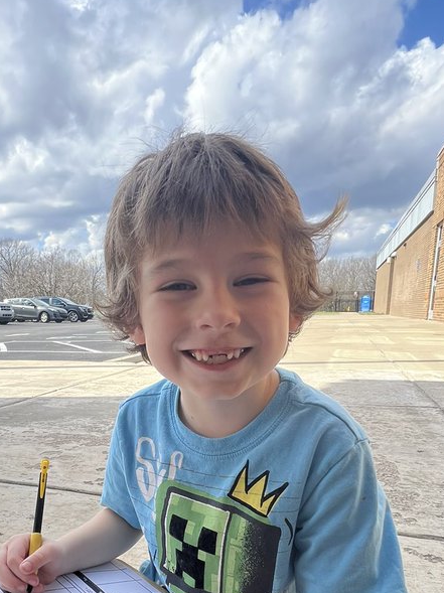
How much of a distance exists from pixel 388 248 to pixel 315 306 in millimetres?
35319

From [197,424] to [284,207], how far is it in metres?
0.38

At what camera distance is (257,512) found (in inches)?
33.4

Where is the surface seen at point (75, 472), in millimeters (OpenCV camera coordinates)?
(-592, 707, 2235)

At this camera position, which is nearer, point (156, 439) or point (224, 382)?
point (224, 382)

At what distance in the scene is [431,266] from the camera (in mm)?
18129

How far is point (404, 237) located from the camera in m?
26.9

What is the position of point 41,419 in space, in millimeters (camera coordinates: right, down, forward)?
(-1057, 716, 3289)

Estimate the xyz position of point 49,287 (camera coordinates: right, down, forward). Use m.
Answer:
(-14.49, -0.62, 49.15)

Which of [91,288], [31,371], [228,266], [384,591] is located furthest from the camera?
[91,288]

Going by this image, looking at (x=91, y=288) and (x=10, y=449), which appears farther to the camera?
(x=91, y=288)

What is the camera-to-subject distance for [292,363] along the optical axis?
5726 mm

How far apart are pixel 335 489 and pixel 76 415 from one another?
2830mm

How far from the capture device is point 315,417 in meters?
0.88

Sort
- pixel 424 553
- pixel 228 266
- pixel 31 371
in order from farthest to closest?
pixel 31 371
pixel 424 553
pixel 228 266

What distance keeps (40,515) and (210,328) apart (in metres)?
0.46

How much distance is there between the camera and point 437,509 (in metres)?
1.91

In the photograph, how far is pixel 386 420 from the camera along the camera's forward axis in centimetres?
324

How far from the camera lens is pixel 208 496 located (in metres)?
0.90

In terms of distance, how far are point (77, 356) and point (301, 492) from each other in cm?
700

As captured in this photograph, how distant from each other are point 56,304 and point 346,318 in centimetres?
1380

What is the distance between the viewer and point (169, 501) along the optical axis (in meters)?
0.95

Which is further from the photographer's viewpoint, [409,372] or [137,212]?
[409,372]
